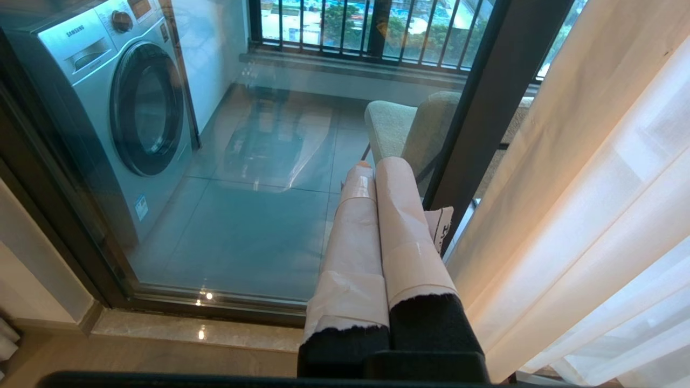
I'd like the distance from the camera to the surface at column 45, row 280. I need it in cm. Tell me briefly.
Around 88.4 centimetres.
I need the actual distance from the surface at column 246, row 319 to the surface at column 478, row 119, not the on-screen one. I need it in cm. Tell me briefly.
The distance is about 97.1 centimetres.
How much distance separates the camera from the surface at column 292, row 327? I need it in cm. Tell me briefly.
Depth: 119.2 centimetres.
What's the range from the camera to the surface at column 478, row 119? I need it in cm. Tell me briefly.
Estimated at 90.8 centimetres.
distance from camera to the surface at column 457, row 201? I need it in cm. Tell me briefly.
About 105.8 centimetres from the camera.
